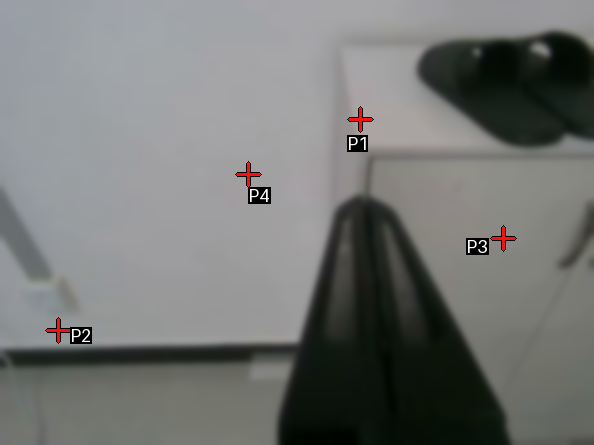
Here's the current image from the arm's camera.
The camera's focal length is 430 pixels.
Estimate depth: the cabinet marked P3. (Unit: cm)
38.7
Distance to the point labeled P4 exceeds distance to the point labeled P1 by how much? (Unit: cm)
28.7
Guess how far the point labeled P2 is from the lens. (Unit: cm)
88.5
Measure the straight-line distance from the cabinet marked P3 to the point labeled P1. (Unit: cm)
17.6
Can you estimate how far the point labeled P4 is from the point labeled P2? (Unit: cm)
55.7
